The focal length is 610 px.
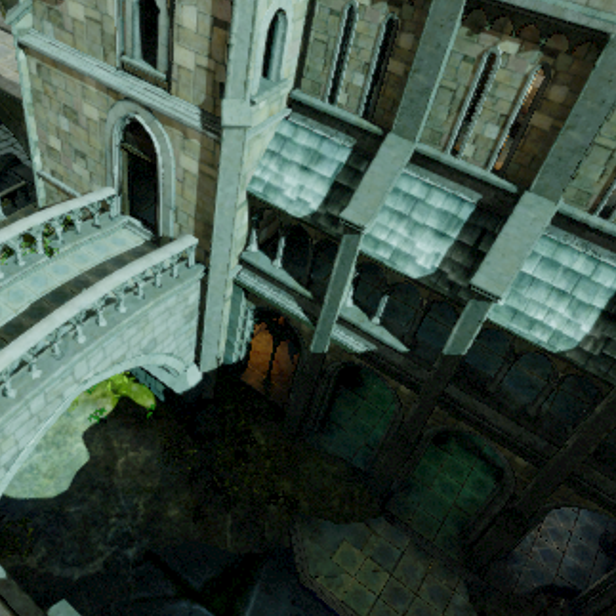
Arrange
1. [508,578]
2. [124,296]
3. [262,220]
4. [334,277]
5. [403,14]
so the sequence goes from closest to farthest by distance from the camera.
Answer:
[403,14]
[124,296]
[334,277]
[262,220]
[508,578]

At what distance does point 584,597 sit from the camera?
61.2 ft

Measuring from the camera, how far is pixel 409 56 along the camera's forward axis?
44.0 feet

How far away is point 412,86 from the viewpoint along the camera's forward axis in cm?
1352

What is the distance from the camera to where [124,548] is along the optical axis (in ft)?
58.7

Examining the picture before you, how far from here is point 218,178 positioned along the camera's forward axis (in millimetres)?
14350

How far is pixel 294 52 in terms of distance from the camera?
47.9ft

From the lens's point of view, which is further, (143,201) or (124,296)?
(143,201)

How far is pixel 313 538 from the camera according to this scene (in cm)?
1915

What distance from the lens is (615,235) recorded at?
43.7 ft

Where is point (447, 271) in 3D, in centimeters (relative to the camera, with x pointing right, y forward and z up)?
(304, 1462, 88)

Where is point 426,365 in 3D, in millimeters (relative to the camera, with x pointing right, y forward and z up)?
(2832, 16279, -1386)

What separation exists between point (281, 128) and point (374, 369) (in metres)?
7.06

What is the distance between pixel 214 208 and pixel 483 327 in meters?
6.93

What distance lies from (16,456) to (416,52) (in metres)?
12.7

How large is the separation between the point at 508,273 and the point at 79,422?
46.1ft

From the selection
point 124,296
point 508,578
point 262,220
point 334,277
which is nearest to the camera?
point 124,296

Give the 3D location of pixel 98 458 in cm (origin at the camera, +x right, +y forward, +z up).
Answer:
(-684, 1924, -485)

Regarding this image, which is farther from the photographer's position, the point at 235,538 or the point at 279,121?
the point at 235,538

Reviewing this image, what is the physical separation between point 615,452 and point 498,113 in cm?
815

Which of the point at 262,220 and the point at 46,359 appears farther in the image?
the point at 262,220

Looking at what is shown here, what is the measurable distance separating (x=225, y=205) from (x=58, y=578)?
11.2m

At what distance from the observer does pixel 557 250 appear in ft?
45.9
